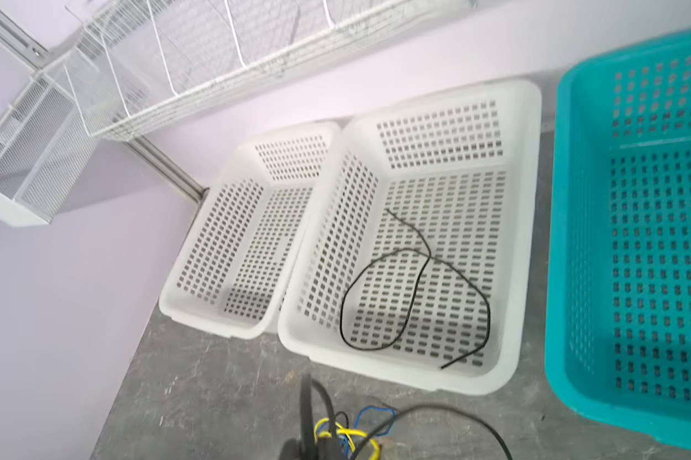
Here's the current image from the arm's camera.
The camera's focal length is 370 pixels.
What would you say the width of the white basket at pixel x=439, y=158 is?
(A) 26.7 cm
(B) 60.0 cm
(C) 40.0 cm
A
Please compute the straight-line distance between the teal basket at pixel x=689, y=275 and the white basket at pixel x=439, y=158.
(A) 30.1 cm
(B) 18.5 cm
A
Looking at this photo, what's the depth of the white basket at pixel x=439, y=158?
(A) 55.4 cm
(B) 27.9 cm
A
